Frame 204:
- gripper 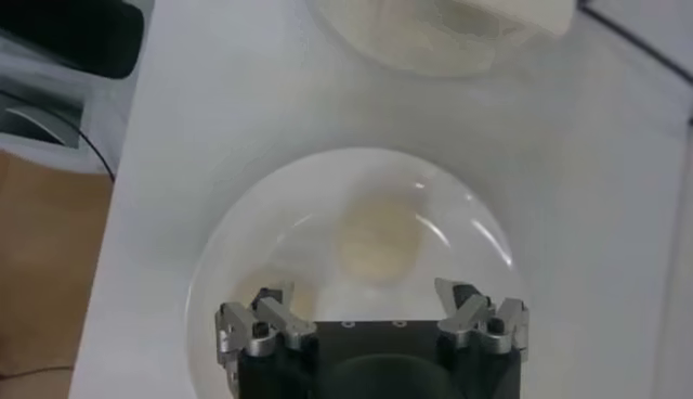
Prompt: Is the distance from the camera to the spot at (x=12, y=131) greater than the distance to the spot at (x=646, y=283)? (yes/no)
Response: Yes

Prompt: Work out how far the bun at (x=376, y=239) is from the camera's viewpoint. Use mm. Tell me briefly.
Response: Depth: 349 mm.

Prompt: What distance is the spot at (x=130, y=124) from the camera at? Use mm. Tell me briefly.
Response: I'd estimate 324 mm.

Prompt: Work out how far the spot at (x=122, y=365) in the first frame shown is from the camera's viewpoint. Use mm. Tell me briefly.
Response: It's about 318 mm away.

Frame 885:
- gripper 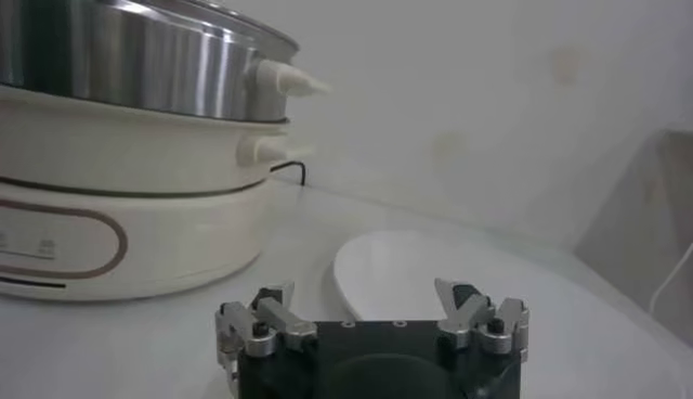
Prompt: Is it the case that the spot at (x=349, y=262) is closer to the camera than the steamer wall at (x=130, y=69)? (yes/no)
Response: No

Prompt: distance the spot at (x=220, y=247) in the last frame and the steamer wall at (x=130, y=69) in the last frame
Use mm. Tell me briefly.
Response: My estimate is 152 mm.

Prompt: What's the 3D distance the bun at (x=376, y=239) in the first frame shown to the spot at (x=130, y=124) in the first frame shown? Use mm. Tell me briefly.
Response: Best guess: 250 mm.

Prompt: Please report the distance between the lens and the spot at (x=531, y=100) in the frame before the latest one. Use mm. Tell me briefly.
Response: About 382 mm.

